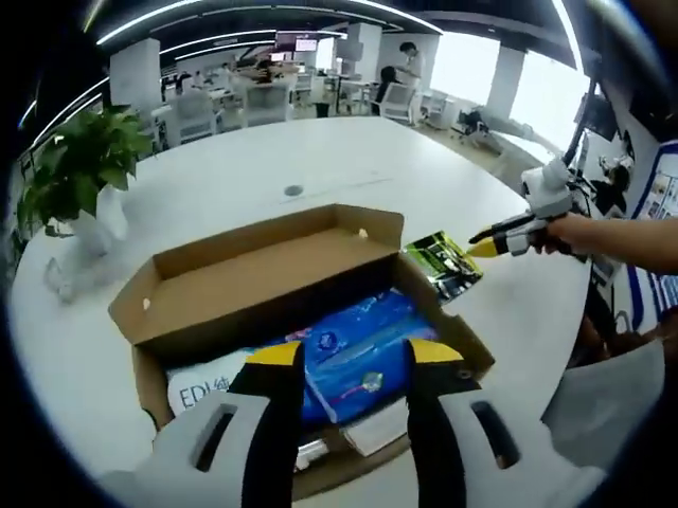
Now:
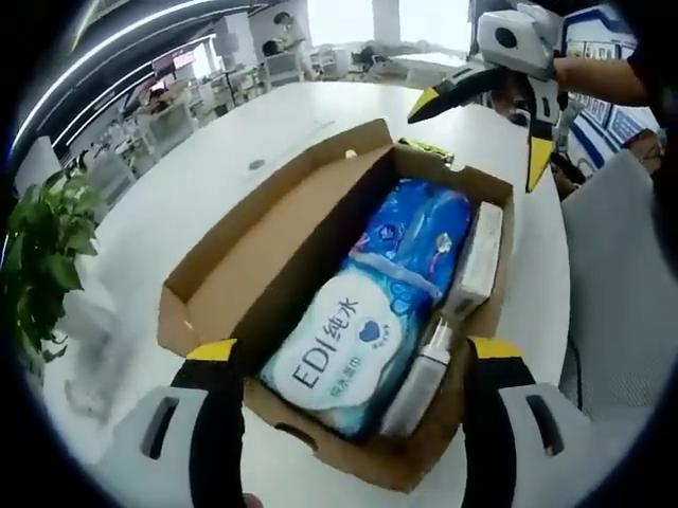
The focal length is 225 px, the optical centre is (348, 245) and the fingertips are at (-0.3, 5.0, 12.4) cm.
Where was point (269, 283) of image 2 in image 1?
[208, 319]
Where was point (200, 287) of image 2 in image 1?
[178, 277]
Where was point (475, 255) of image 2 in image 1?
[382, 417]
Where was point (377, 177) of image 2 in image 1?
[369, 274]
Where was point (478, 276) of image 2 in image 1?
[370, 434]
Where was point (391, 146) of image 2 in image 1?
[396, 251]
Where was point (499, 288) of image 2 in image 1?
[385, 455]
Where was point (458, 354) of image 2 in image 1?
[314, 469]
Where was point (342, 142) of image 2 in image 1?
[360, 218]
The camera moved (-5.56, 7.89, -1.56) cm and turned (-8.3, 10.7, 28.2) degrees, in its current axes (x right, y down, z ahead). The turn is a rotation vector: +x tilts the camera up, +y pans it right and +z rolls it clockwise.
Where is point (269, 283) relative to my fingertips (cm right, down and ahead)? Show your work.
Match in image 1: (208, 319)
Lens distortion: too large to triangulate
Depth by eye: about 15.1 cm
Right of the camera: about -5.6 cm
Down from the camera: about 2.7 cm
From the fingertips = (right, down, depth) - fingertips = (-5.6, 2.7, 15.1) - (-0.3, 5.0, 12.4) = (-5.3, -2.3, 2.7) cm
Between the fingers? no
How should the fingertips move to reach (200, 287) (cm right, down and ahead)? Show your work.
Match in image 1: (178, 277)
Lens distortion: too large to triangulate
Depth by eye: about 23.4 cm
Right of the camera: about -18.5 cm
Down from the camera: about 5.3 cm
From the fingertips = (right, down, depth) - fingertips = (-18.5, 5.3, 23.4) - (-0.3, 5.0, 12.4) = (-18.2, 0.3, 11.0) cm
Between the fingers? no
